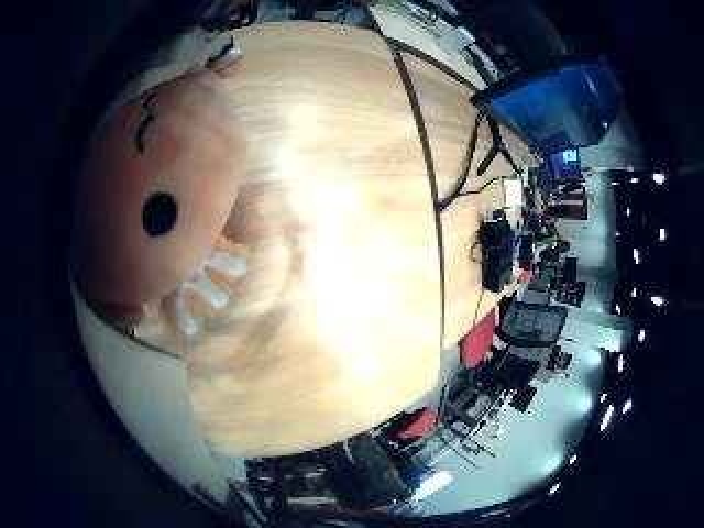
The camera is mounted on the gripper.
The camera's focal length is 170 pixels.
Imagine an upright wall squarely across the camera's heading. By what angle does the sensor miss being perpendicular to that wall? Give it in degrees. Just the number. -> 24
